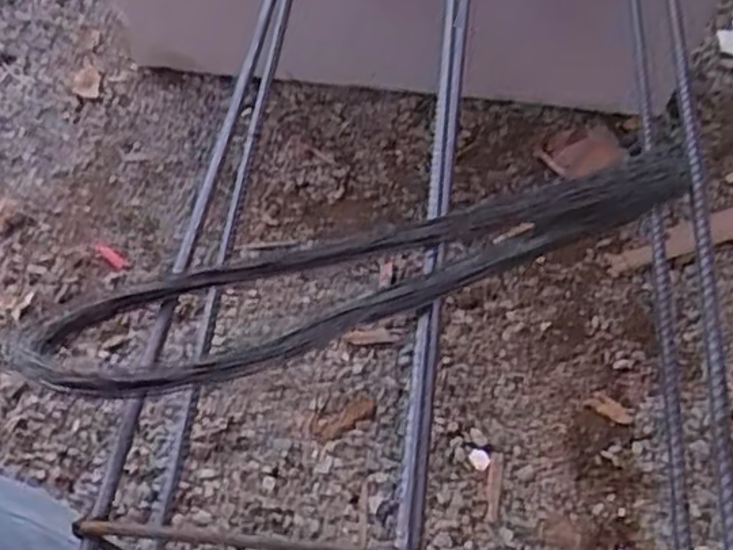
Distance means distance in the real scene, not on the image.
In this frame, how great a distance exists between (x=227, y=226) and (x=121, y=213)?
0.351ft

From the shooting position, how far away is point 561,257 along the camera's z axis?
0.832 meters

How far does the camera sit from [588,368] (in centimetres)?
76.9

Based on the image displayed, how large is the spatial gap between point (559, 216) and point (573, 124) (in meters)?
0.442

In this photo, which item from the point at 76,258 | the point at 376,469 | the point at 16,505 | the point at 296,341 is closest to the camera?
the point at 296,341

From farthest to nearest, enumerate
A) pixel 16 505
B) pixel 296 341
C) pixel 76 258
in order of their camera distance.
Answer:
pixel 76 258
pixel 16 505
pixel 296 341

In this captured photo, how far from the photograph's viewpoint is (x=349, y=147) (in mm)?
889

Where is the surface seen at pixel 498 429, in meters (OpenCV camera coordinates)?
(0.118, 0.138, 0.735)

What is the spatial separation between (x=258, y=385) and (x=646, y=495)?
35.1 cm

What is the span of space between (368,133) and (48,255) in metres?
0.353

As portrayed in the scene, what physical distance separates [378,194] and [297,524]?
1.143ft

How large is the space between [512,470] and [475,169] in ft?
1.097

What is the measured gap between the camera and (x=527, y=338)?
787 mm

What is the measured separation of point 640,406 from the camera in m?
0.746

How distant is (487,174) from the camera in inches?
35.22

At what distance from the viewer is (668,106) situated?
931 millimetres

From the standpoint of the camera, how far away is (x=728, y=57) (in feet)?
3.228

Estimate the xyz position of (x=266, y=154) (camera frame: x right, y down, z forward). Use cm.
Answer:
(-10.6, -12.9, 87.6)

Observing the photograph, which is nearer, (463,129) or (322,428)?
(322,428)

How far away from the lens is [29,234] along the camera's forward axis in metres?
0.809

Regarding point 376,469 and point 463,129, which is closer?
point 376,469

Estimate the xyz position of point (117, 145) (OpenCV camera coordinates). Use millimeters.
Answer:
(-264, -137, 869)
